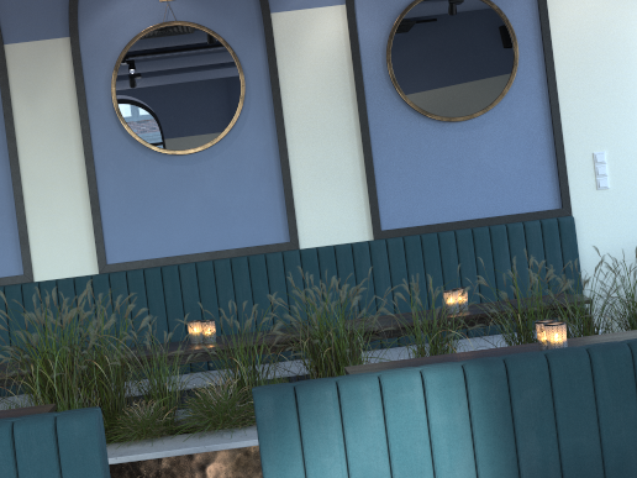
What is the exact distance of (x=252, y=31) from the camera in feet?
23.0

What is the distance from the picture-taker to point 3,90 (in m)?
6.88

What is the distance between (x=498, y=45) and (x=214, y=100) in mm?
1870

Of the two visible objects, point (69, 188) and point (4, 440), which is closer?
point (4, 440)

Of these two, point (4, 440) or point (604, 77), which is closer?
point (4, 440)

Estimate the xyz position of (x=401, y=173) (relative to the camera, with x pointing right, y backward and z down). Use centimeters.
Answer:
(54, -712, -42)

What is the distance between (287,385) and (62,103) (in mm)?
4557

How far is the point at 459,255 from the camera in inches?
279

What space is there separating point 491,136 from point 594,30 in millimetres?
960

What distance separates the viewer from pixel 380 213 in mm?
7112

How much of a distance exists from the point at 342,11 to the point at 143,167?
5.34ft

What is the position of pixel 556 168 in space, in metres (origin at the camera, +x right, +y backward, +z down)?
(1.54, -7.20, -0.46)

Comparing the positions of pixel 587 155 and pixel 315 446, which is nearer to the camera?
pixel 315 446

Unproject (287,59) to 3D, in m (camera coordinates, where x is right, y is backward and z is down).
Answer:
(-0.20, -7.04, -1.15)

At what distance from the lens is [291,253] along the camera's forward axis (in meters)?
7.00

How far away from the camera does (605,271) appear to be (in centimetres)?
724

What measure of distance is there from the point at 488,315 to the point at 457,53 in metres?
2.12

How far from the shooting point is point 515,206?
283 inches

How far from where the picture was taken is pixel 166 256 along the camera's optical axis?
23.0ft

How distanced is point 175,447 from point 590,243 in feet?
12.0

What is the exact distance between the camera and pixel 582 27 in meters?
7.19
